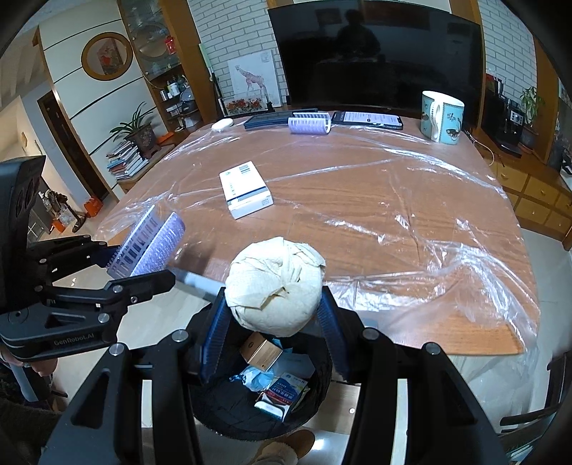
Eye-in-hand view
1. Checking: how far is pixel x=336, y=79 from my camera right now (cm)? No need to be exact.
Around 100 centimeters.
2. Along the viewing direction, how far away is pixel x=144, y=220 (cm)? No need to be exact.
Roughly 16 centimeters.
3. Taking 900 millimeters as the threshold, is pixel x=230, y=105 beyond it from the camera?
yes
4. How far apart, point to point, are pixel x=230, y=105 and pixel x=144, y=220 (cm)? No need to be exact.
They're about 165 centimeters apart.
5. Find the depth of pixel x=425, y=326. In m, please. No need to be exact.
Pixel x=425, y=326 sits about 0.13 meters away.
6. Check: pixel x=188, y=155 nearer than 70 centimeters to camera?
yes
